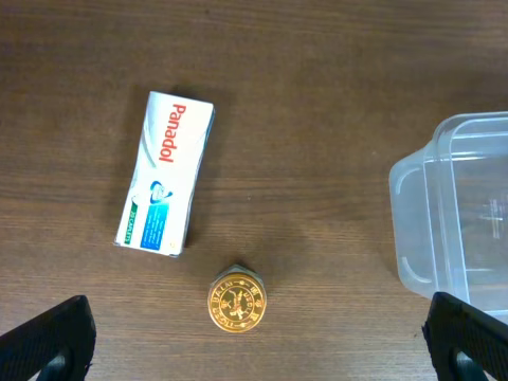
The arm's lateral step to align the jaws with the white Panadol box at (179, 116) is 6.5cm left.
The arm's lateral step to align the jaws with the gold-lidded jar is 1.7cm left.
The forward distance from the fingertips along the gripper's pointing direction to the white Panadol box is 19.4cm.
